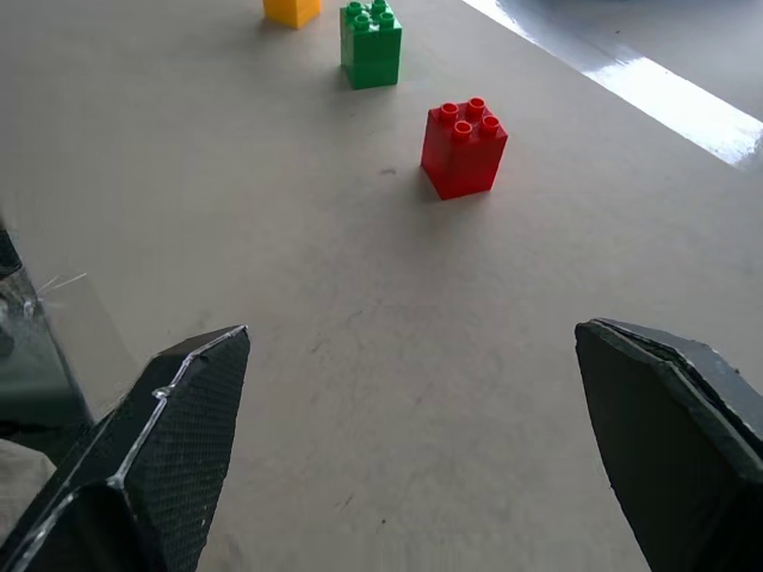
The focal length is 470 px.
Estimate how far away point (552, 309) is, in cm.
20.8
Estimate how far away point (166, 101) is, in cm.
28.5
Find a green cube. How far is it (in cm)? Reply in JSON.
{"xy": [370, 26], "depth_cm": 27.7}
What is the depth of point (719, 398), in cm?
6.4
